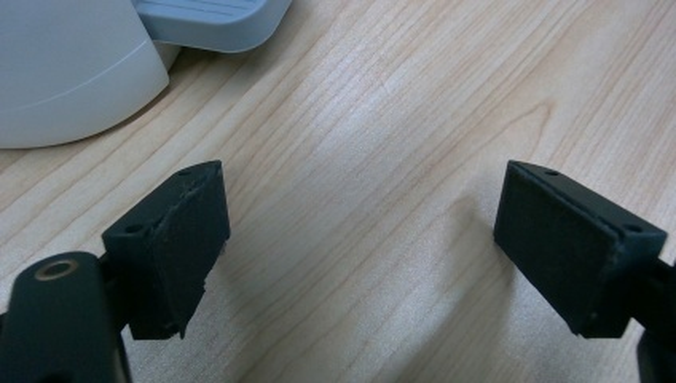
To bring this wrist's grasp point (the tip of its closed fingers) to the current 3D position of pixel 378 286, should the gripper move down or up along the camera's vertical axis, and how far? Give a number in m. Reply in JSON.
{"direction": "down", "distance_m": 0.024}

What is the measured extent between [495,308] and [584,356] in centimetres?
2.4

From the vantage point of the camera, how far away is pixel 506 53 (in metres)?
0.13

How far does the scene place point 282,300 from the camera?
0.311 ft

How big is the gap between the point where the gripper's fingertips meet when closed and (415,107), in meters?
0.04

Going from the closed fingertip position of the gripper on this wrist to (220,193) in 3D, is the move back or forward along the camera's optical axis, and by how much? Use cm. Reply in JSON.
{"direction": "back", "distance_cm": 2.4}

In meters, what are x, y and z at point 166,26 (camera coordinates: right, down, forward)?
(-0.050, -0.048, 0.100)

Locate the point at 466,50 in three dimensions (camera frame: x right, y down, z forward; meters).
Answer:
(0.050, -0.055, 0.133)

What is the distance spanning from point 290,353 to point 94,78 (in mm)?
94

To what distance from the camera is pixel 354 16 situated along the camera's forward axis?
140mm

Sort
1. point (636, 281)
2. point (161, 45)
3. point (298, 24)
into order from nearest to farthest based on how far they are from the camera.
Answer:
point (636, 281) < point (161, 45) < point (298, 24)

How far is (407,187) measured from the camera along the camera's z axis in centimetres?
10.9

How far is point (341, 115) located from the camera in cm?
12.0

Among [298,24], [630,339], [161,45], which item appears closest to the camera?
[630,339]

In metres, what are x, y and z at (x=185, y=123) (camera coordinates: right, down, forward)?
(-0.052, -0.023, 0.118)

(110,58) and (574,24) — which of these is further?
(574,24)

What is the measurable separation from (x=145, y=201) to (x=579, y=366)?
111 mm

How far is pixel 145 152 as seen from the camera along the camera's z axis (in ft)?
0.37

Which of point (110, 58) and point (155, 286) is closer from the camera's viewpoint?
point (155, 286)

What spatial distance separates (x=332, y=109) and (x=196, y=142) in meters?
0.05

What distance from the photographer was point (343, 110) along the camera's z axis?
121 millimetres

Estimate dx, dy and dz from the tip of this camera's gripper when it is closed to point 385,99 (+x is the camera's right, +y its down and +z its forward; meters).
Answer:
(0.007, -0.035, 0.011)

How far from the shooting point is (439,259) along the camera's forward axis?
0.10 m

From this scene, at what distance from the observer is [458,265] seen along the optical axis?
3.90 inches

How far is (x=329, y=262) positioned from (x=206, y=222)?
3.6 centimetres

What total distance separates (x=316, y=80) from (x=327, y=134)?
0.078 feet

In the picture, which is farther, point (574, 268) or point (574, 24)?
point (574, 24)
